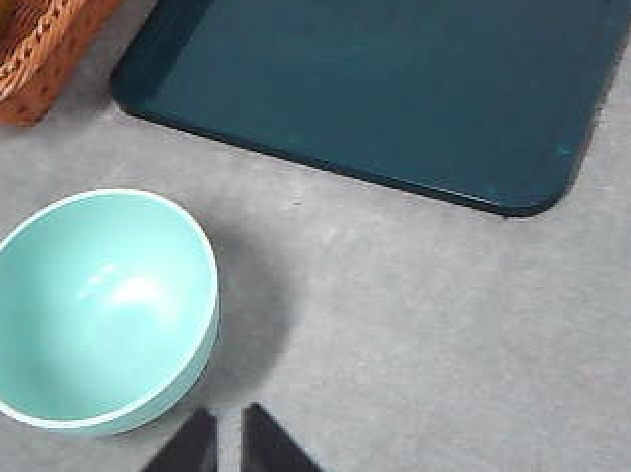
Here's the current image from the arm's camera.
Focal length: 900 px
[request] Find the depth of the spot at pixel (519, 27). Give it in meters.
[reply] 0.507
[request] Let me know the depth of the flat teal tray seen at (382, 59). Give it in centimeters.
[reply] 51.1
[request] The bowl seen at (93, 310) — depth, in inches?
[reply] 17.9
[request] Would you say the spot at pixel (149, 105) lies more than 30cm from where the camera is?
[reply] yes
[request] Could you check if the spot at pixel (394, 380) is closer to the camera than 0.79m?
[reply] yes
